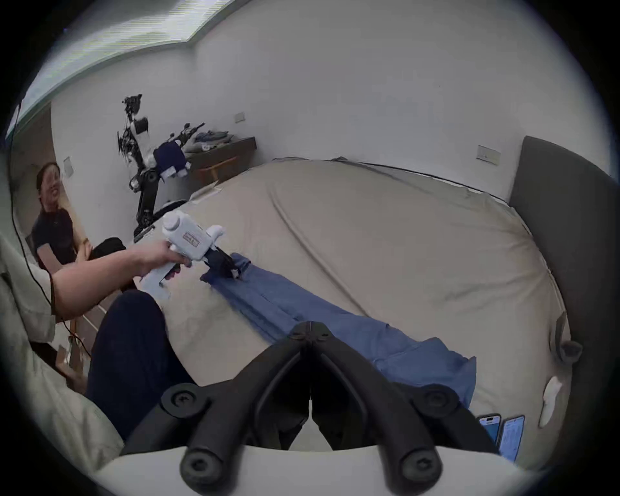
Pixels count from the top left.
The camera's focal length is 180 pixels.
sensor-to-point at x=338, y=151 distance - 1.312 meters
the point at x=445, y=133 / the point at x=251, y=251 distance - 1.302 meters
the point at x=330, y=107 distance to camera - 1.098 meters
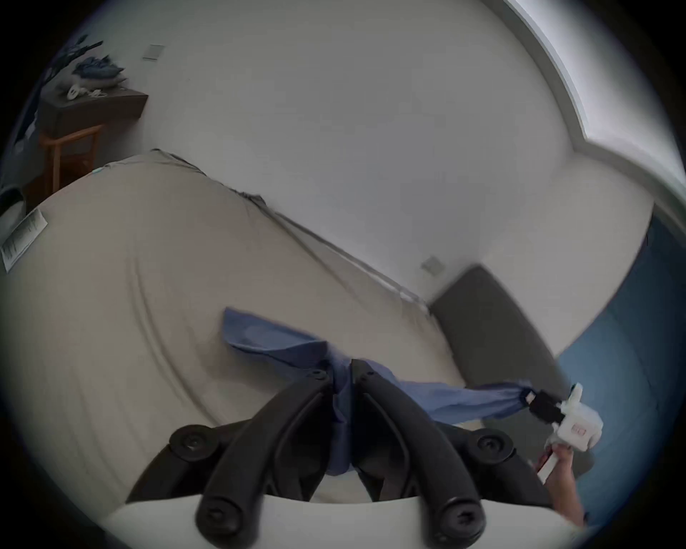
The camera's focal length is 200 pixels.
sensor-to-point at x=468, y=316 distance - 1.084 meters
the point at x=426, y=284 / the point at x=204, y=188 distance - 1.390 meters
the point at x=426, y=284 distance to camera - 1.321 meters
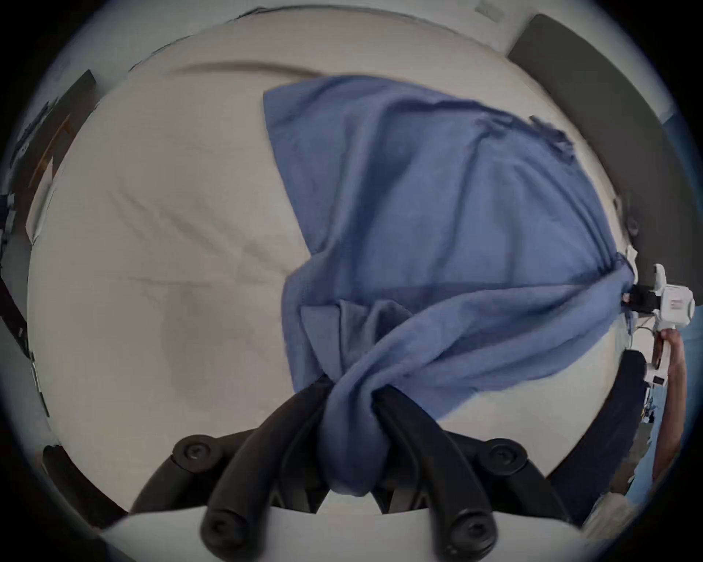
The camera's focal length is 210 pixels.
sensor-to-point at x=484, y=263 distance - 0.153 meters
the point at x=489, y=184 / the point at x=210, y=237 distance - 0.251 meters
the point at x=206, y=167 distance to camera - 0.130 meters
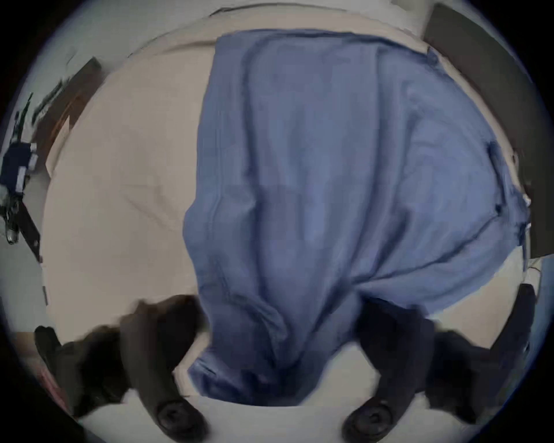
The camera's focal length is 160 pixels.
sensor-to-point at x=363, y=179 distance - 0.093 meters
the point at x=144, y=134 / the point at x=135, y=175 distance - 0.043 meters
the point at x=322, y=220 distance to camera - 0.095 meters
